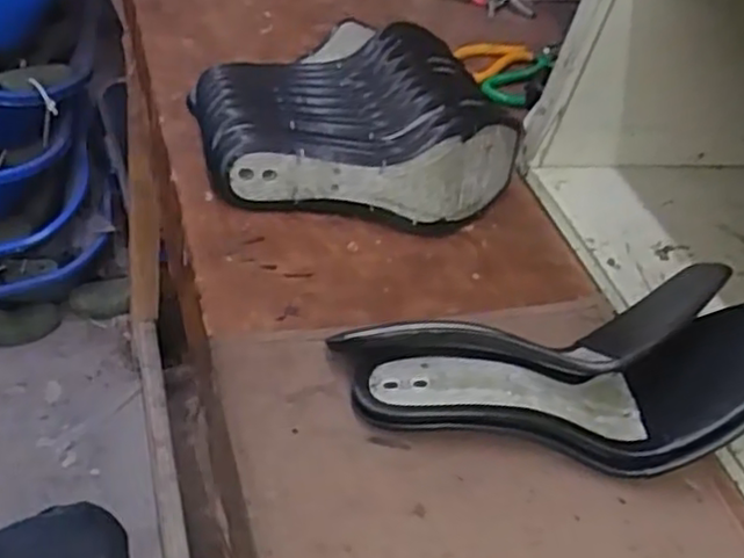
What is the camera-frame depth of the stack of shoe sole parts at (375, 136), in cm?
64.4
